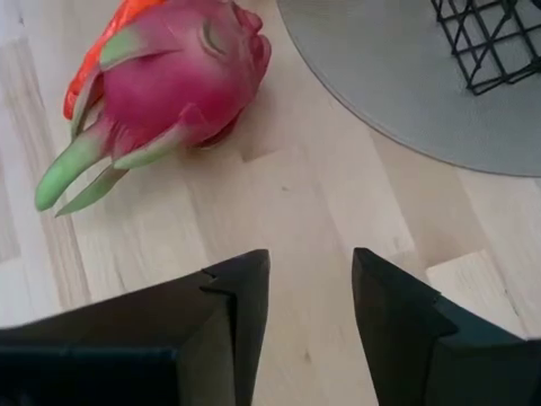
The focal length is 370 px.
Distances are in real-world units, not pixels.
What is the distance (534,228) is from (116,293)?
0.964 feet

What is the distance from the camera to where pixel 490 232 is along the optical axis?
242mm

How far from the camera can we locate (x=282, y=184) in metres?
0.27

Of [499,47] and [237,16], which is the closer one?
[237,16]

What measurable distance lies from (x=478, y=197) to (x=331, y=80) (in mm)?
133

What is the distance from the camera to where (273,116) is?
0.902 ft

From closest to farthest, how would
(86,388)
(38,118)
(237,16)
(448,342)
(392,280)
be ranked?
(86,388)
(448,342)
(392,280)
(237,16)
(38,118)

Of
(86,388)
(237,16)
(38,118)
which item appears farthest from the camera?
(38,118)

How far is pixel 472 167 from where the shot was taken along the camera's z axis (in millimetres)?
250

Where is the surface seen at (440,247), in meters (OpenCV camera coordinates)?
(0.115, 0.030, 0.245)

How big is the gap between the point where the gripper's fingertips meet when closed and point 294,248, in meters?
0.15

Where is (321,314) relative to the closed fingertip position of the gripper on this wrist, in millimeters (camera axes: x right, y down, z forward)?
(22, 56, 138)

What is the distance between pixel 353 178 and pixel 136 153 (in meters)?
0.14

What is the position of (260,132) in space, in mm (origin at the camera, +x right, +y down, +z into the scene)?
(-7, -53, 274)

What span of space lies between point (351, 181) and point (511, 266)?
0.12 metres

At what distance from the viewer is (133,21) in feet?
0.64

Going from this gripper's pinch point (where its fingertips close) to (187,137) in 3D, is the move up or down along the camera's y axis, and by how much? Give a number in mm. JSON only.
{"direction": "up", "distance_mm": 57}

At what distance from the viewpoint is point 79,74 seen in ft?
0.88

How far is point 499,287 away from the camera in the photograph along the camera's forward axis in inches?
9.29

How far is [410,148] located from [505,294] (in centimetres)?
11.5

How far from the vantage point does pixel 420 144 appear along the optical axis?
0.26 m

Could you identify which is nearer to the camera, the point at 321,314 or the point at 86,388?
the point at 86,388

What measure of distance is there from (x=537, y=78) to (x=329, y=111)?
0.15 metres

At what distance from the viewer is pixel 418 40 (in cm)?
26.9

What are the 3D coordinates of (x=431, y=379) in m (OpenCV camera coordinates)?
(0.029, 0.032, 0.066)

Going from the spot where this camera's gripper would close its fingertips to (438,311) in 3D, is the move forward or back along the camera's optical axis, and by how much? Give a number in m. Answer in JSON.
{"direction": "back", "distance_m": 0.041}
